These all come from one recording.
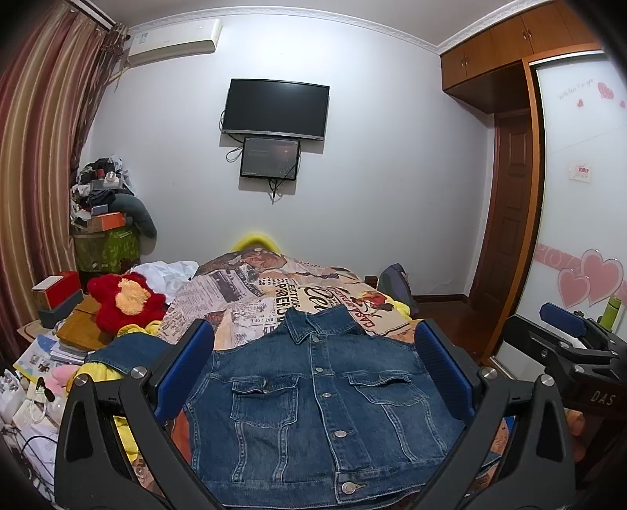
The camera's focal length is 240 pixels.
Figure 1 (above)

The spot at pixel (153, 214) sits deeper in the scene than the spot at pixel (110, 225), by 0.46 metres.
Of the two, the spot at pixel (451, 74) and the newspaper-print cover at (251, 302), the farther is the spot at pixel (451, 74).
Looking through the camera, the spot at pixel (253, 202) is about 1.73 metres away.
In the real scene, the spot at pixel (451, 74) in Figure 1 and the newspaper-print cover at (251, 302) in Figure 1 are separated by 2.43 metres, point to point.
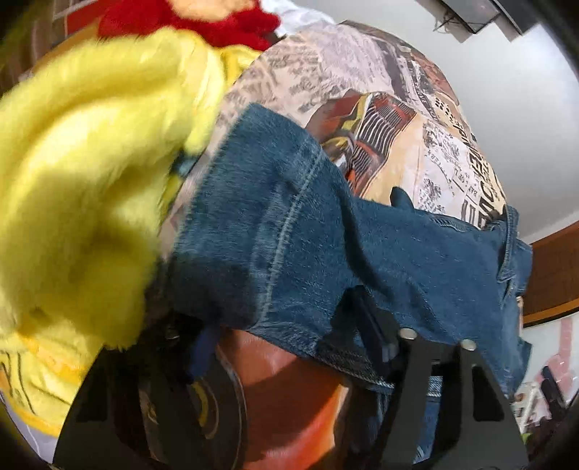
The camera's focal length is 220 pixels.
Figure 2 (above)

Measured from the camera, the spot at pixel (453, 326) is 0.13 metres away.
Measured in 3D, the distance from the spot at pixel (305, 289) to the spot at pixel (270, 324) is 0.02 metres.
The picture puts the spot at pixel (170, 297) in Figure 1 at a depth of 0.76 metres.
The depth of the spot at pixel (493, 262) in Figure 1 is 1.87 metres.
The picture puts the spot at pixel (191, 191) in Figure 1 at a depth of 1.63 metres.
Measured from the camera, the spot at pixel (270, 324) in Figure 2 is 0.09 metres away.
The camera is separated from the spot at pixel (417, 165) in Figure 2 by 0.22 metres.
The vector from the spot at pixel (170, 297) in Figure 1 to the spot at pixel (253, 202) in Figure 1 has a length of 1.11 metres.
